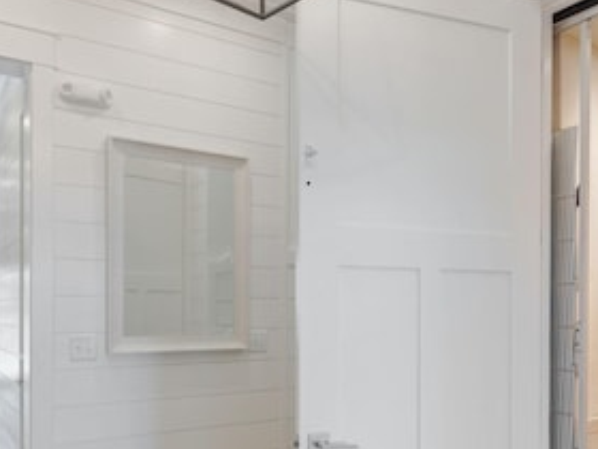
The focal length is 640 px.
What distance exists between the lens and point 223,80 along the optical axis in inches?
140

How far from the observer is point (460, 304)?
205cm

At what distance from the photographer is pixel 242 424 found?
340 cm

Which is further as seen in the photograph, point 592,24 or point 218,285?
point 218,285

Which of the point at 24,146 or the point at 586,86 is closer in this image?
the point at 586,86

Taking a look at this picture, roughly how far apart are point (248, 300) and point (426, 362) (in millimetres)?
1642

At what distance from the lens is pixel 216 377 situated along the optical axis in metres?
3.36

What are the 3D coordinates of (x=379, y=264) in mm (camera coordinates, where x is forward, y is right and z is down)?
(1963, 251, 128)

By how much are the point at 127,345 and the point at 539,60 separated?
2.21m

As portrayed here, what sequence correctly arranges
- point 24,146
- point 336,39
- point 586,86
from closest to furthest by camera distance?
point 336,39 < point 586,86 < point 24,146

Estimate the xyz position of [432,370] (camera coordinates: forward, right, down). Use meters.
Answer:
(1.98, 0.43, 0.47)

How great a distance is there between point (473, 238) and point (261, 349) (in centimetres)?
173

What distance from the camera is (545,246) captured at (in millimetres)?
2243

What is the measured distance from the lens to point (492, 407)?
2041 mm

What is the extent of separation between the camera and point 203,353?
3328mm

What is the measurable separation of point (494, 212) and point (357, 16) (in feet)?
2.50

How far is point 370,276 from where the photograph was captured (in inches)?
76.9

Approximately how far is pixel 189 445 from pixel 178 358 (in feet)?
1.51

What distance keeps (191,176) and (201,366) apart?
100 centimetres

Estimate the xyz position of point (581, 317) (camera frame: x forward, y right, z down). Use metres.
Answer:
(2.20, 1.01, 0.33)

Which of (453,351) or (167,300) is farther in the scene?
(167,300)

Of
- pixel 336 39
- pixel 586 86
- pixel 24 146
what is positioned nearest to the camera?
pixel 336 39

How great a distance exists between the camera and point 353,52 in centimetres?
203
